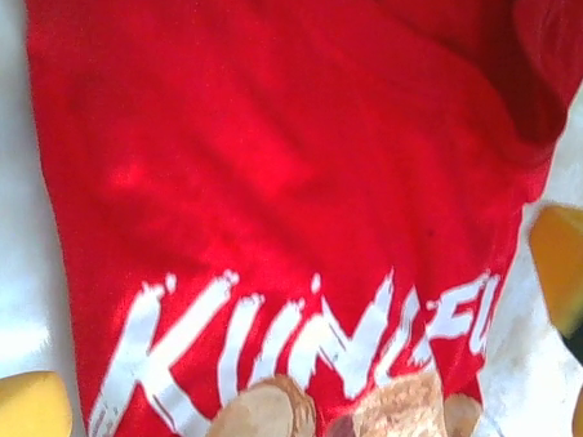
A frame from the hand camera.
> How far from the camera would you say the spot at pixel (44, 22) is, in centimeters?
It's about 12.2 cm away.
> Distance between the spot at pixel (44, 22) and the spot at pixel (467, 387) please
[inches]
It's about 11.0 in.
